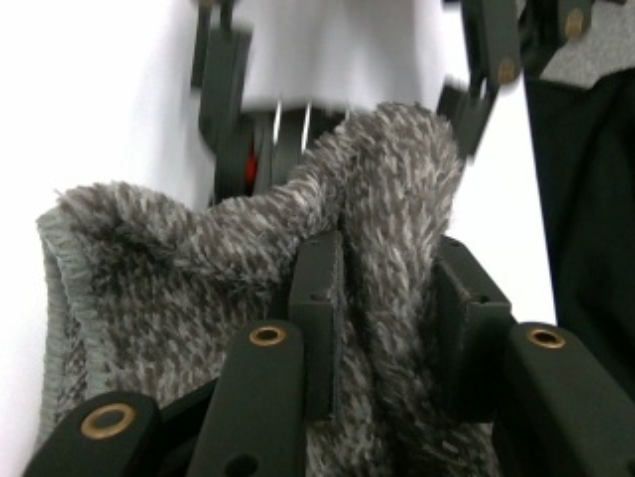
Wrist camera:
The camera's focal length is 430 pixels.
1. Report the point-to-point distance between the fuzzy sock at pixel 219,277 and the surface at 469,201. (Unit: millimeters) Leave out the unit.
114
2. Report the point-to-point distance between the surface at 195,338 and the surface at 205,360. (Unit: millimeters) Leave out the unit.
5
3. Report the point-to-point distance between the surface at 437,259 and the surface at 233,52. (Unit: millimeters) Leave out the unit.
83
4. Report the point-to-point distance between the surface at 292,152 and the surface at 276,46. (Unit: millimeters) Leave out the unit.
78
5. What's the extra depth of the surface at 292,152 beyond the fuzzy sock at pixel 219,277? (Unit: millimeters) Leave out the unit.
27
